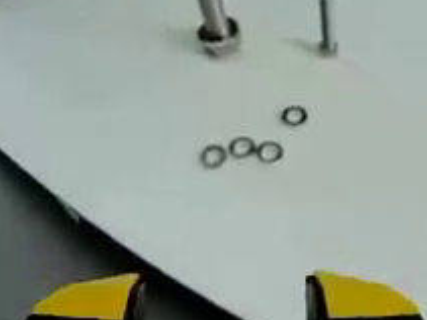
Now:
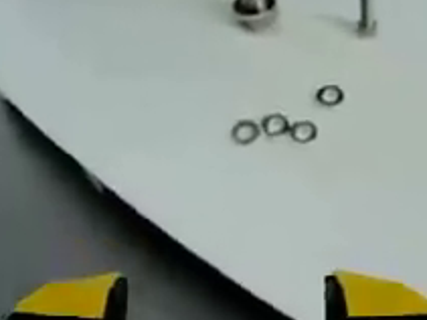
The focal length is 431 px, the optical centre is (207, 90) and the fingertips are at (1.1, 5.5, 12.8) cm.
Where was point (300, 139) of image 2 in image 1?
[267, 159]
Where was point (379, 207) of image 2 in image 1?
[348, 221]
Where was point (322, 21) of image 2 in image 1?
[285, 44]
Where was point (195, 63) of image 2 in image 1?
[162, 92]
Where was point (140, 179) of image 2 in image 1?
[113, 207]
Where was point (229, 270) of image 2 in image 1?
[207, 292]
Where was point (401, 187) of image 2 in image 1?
[369, 200]
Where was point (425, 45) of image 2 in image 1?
[387, 62]
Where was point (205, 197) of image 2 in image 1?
[177, 222]
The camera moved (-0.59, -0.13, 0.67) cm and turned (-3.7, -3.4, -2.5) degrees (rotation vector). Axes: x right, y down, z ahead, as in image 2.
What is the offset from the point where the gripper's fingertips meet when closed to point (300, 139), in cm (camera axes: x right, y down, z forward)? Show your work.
Same point in image 1: (267, 159)
Lens distortion: too large to triangulate
Depth ≈ 27.9 cm
Right of the camera ≈ 6.2 cm
Down from the camera ≈ 3.2 cm
From the fingertips = (right, down, depth) − fingertips = (6.2, 3.2, 27.9) − (1.1, 5.5, 12.8) = (5.1, -2.3, 15.1) cm
Between the fingers? no
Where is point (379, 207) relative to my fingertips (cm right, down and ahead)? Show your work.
Same point in image 1: (348, 221)
Lens distortion: too large to triangulate
Depth ≈ 23.5 cm
Right of the camera ≈ 10.2 cm
Down from the camera ≈ 6.9 cm
From the fingertips = (right, down, depth) − fingertips = (10.2, 6.9, 23.5) − (1.1, 5.5, 12.8) = (9.1, 1.4, 10.7) cm
Between the fingers? no
